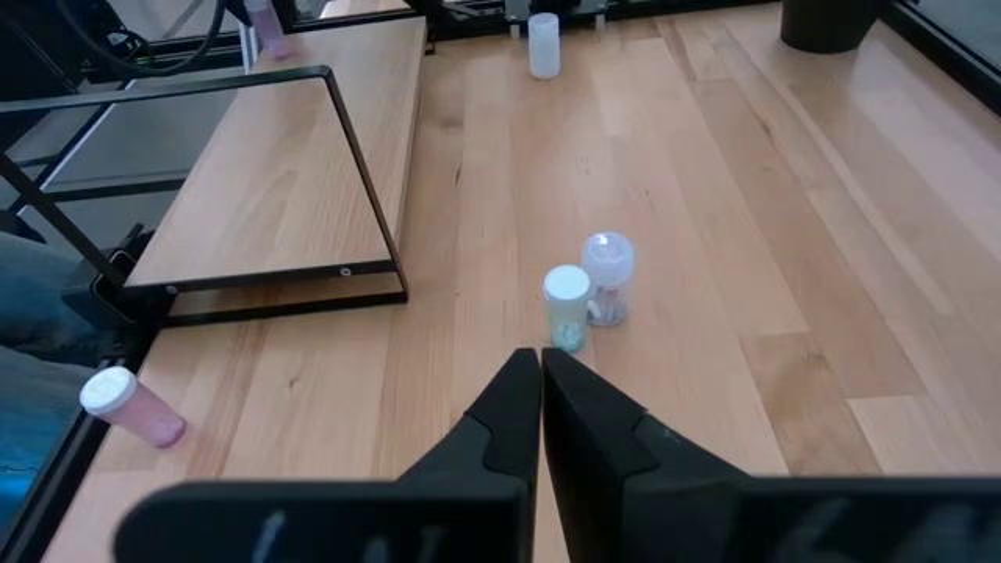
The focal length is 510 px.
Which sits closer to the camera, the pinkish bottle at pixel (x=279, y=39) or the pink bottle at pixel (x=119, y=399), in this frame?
the pink bottle
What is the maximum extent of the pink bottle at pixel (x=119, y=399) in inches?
2.5 inches
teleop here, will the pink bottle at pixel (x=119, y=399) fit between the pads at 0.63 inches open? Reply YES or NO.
NO
